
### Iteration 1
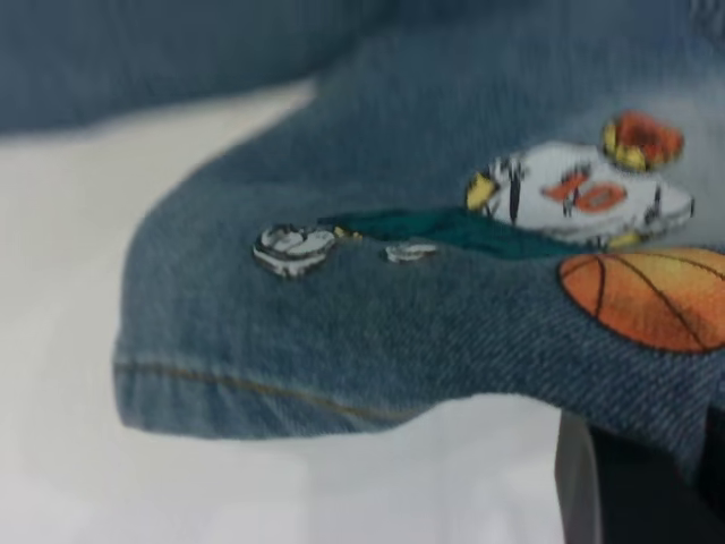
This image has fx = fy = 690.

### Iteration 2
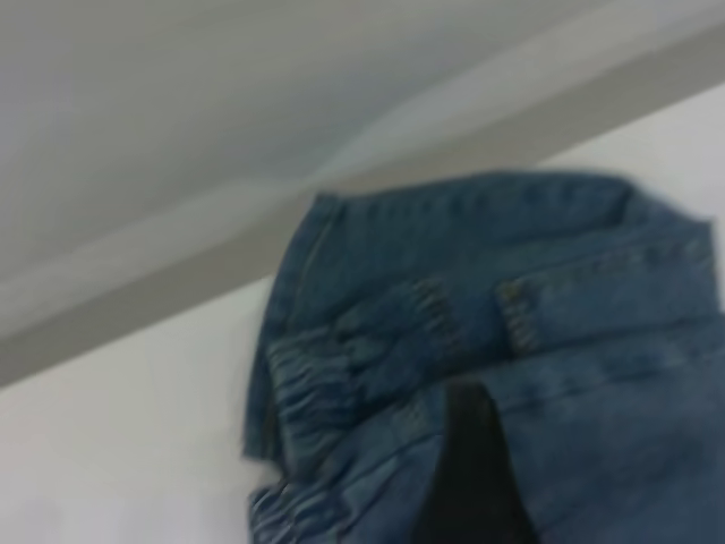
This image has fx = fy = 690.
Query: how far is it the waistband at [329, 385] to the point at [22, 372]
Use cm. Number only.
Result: 19.4
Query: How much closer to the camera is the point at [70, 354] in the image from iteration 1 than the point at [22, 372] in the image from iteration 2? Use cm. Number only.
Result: 13.0
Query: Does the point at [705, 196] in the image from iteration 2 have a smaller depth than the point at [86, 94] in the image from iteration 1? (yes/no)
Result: No.
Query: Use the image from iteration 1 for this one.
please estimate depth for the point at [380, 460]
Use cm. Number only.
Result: 31.7
